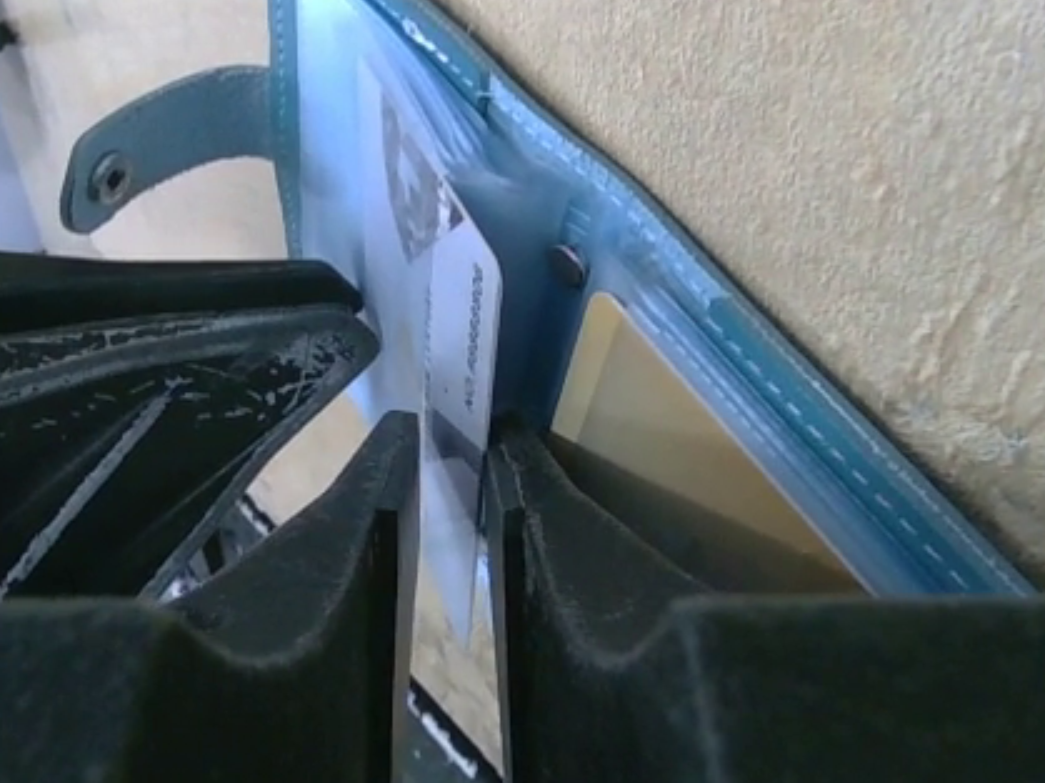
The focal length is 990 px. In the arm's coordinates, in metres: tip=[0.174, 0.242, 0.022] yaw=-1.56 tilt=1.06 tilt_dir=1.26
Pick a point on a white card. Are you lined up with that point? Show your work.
White card: pixel (461, 298)
Spot straight below the gripper: (451, 430)
Error right in the picture ~ 0.006 m
Error up in the picture ~ 0.028 m
Picture right, in the arm's axes = (cos(yaw), sin(yaw)) = (cos(-1.56), sin(-1.56)) = (0.011, -1.000)
Picture up, in the arm's axes = (-sin(yaw), cos(yaw)) = (1.000, 0.011)
Move = error right * picture right + error up * picture up = 0.006 * (0.011, -1.000) + 0.028 * (1.000, 0.011) = (0.028, -0.006) m
Target = tip + move = (0.174, 0.242) + (0.028, -0.006) = (0.202, 0.236) m
Length of the move = sqrt(0.028**2 + (-0.006)**2) = 0.029 m
Lined up (within 0.02 m)? 0.029 >= 0.02, so no
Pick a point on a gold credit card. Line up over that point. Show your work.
Gold credit card: pixel (643, 426)
Spot straight below the gripper: (451, 430)
Error right in the picture ~ 0.031 m
Error up in the picture ~ 0.021 m
Picture right, in the arm's axes = (cos(yaw), sin(yaw)) = (cos(-1.56), sin(-1.56)) = (0.011, -1.000)
Picture up, in the arm's axes = (-sin(yaw), cos(yaw)) = (1.000, 0.011)
Move = error right * picture right + error up * picture up = 0.031 * (0.011, -1.000) + 0.021 * (1.000, 0.011) = (0.021, -0.031) m
Target = tip + move = (0.174, 0.242) + (0.021, -0.031) = (0.195, 0.211) m
Length of the move = sqrt(0.021**2 + (-0.031)**2) = 0.037 m
Lined up before the move (within 0.02 m)? 0.037 >= 0.02, so no
